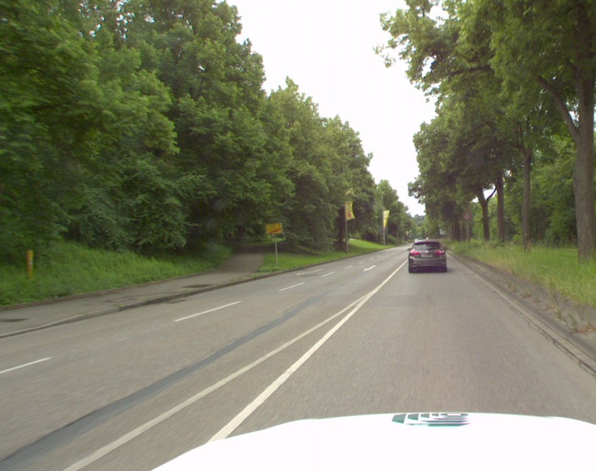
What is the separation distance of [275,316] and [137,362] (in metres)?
3.58

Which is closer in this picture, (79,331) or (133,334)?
(133,334)

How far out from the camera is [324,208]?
143 ft

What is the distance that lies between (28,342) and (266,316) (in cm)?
393

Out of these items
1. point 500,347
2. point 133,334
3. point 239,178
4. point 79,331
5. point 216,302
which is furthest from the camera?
point 239,178

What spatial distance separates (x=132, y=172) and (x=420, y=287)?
59.7 ft

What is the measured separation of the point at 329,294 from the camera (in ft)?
44.3

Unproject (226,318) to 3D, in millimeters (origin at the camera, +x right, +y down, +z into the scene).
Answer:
(-1271, 1657, 10114)

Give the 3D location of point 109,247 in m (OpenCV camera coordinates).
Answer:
(-8.11, 0.53, 24.59)

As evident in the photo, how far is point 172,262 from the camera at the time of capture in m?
28.5

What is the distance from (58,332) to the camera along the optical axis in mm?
10382

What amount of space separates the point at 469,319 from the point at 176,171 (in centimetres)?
2196

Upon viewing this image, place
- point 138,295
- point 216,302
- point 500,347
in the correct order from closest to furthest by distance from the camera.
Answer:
point 500,347, point 216,302, point 138,295

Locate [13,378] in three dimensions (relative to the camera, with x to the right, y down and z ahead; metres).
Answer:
(-3.17, 1.67, 6.62)

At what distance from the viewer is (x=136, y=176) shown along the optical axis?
27.0 m

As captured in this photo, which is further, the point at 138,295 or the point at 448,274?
the point at 448,274

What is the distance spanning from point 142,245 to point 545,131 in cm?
2202

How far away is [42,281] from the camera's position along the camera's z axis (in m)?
17.1

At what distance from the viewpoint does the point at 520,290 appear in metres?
10.8

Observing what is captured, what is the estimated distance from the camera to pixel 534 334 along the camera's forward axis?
659 centimetres

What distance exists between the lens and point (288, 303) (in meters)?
11.9

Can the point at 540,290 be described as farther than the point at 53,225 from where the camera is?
No

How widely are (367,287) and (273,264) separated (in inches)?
603
